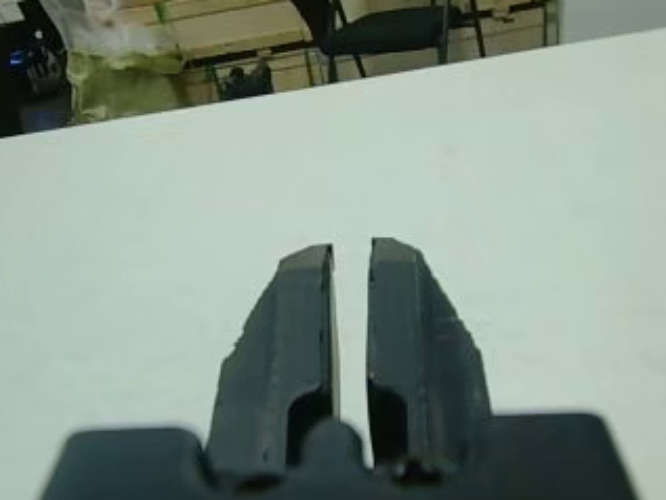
- The surface at column 120, row 114 or the surface at column 387, row 227: which one is farther away from the camera?
- the surface at column 120, row 114
- Camera distance of the surface at column 19, row 379? Roughly is fine.
- 28 cm
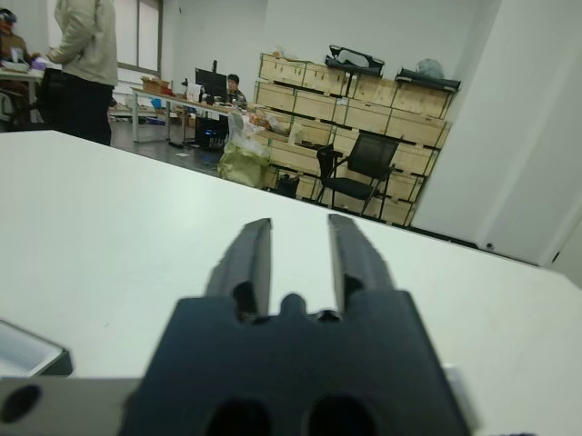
- The black chair at column 350, row 178 or the surface at column 198, row 32: which one is farther away from the camera?
- the surface at column 198, row 32
- Camera distance of the surface at column 508, row 194? Roughly is fine.
- 251 cm
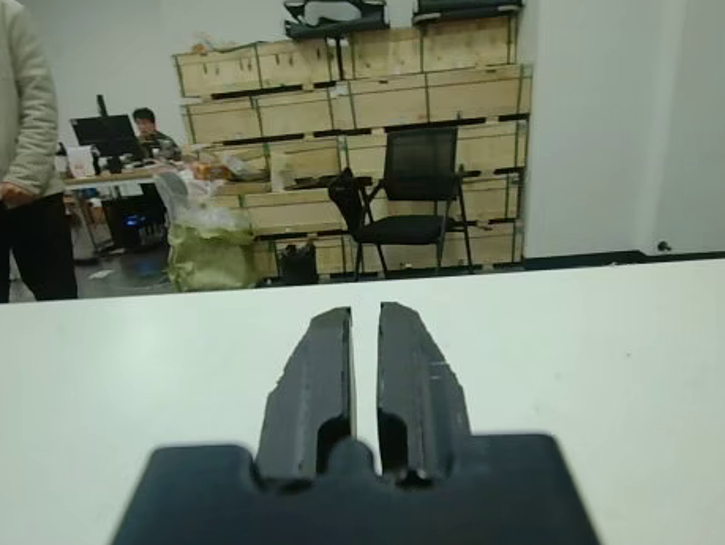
- Camera distance of the surface at column 84, row 169? Roughly is fine.
- 385 cm
